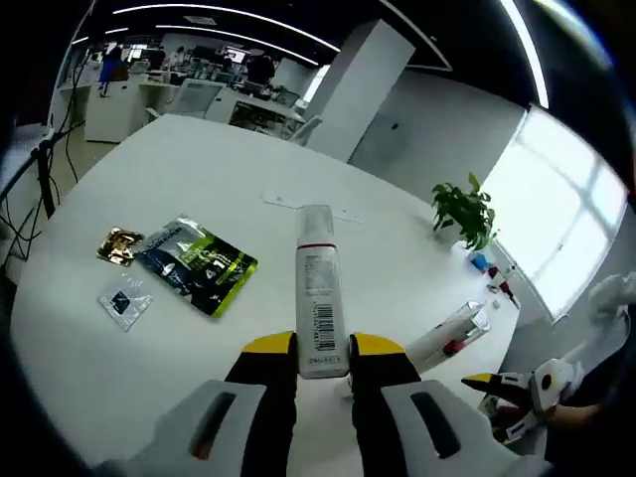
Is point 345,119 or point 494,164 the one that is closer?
point 494,164

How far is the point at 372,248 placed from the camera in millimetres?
518

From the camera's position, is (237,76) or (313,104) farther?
(237,76)

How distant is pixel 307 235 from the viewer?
0.477 ft

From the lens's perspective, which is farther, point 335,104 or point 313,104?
point 313,104

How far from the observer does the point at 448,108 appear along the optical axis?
2189mm

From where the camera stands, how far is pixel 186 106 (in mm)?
1097

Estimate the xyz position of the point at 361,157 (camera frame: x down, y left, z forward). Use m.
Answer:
(-1.479, -0.718, 3.600)

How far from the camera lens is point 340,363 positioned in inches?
3.62

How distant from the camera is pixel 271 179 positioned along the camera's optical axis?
55.4cm

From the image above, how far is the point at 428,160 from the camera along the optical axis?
8.227 feet

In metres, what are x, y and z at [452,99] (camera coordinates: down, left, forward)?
(-2.012, -1.898, 2.111)

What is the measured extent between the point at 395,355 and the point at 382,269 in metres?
0.402

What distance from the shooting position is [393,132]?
302.2cm

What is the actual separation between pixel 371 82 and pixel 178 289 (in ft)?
10.190

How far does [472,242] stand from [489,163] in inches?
71.24

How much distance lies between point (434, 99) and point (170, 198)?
352.5cm
